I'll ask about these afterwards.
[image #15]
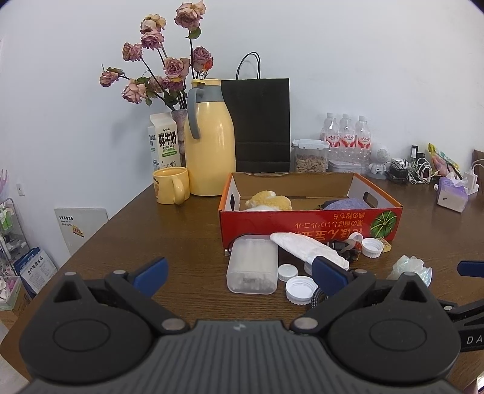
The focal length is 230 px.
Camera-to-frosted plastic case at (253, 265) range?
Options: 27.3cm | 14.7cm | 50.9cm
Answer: 27.3cm
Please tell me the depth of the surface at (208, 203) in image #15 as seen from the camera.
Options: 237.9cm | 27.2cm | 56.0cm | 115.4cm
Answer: 56.0cm
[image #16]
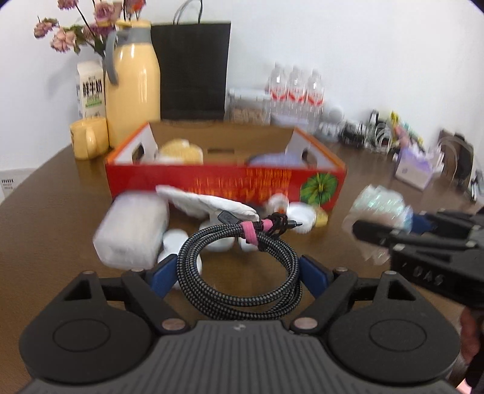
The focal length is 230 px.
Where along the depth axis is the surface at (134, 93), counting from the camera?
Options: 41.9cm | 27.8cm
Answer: 41.9cm
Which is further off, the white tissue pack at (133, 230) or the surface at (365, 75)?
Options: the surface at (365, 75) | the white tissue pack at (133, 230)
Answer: the surface at (365, 75)
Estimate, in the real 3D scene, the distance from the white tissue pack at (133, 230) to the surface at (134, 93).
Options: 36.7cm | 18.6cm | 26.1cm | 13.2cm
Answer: 36.7cm
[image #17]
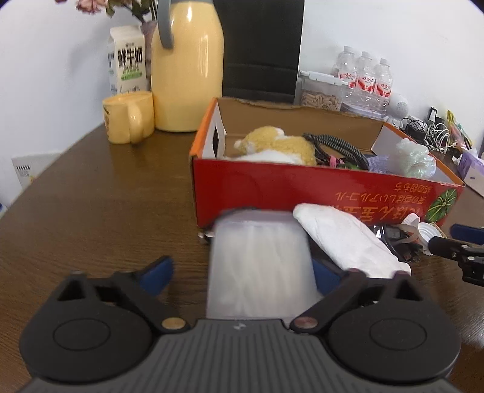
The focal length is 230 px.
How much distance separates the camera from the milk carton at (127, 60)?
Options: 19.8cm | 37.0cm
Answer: 37.0cm
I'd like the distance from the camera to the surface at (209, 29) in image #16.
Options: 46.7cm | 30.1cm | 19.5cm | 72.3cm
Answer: 46.7cm
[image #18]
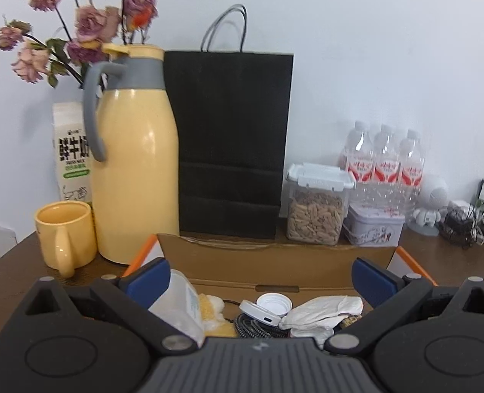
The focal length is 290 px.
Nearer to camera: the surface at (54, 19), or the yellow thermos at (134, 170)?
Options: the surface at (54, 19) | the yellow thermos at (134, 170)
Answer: the yellow thermos at (134, 170)
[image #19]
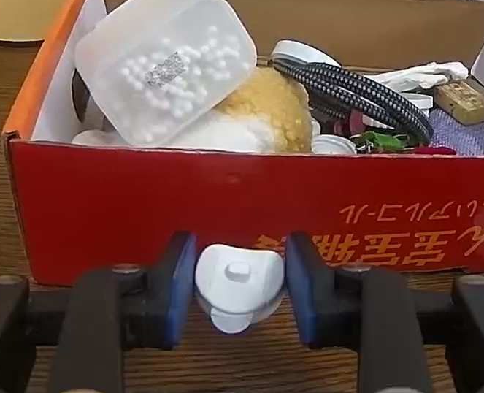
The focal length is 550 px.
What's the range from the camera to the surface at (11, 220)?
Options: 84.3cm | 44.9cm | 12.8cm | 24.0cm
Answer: 24.0cm
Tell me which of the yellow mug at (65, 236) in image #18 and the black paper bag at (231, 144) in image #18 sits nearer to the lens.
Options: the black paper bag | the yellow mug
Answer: the yellow mug
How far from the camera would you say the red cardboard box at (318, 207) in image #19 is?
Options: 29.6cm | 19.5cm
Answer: 19.5cm
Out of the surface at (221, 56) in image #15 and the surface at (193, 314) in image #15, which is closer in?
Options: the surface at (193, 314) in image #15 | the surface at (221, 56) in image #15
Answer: the surface at (193, 314) in image #15
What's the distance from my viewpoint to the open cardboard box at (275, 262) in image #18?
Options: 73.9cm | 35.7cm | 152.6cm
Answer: 35.7cm
